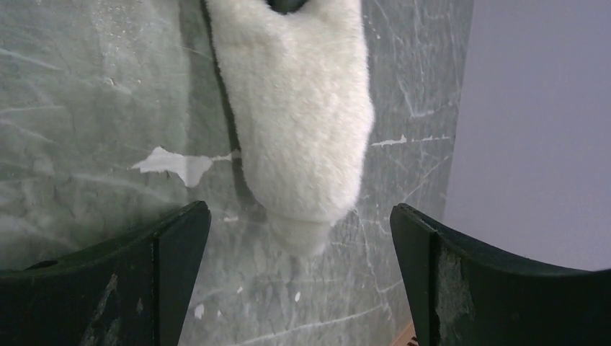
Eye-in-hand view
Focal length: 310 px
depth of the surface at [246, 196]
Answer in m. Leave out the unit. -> 0.186
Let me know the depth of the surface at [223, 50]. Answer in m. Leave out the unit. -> 0.140
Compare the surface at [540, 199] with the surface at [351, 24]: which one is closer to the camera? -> surface at [351, 24]
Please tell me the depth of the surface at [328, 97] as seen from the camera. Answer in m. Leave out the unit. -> 0.138
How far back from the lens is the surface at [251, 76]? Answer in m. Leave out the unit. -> 0.137
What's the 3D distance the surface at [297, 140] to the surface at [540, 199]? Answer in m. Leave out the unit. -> 0.582
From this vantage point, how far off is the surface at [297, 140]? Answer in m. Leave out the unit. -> 0.138
